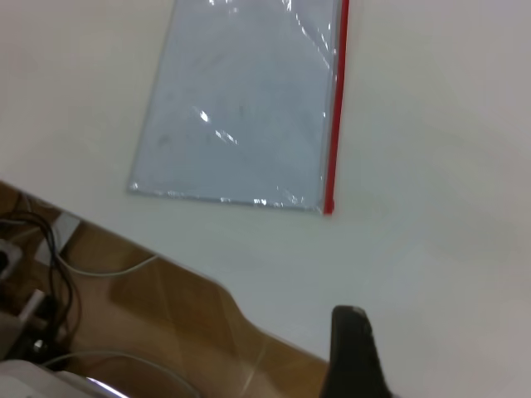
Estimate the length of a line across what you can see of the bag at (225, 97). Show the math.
Real span ≈ 23.1 cm
Edges: (151, 92), (340, 107)
Apparent span = √((340 − 151)² + (107 − 92)²) = 190 px
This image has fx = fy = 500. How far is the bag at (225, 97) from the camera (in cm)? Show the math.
Distance from the camera = focal length × real span / apparent span = 500 × 23.1 / 190 = 60.8 cm
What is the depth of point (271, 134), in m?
0.59
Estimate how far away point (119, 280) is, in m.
1.29
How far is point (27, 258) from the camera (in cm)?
132.2
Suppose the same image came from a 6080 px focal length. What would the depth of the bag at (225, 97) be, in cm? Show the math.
Distance from the camera = focal length × real span / apparent span = 6080 × 23.1 / 190 = 739.2 cm
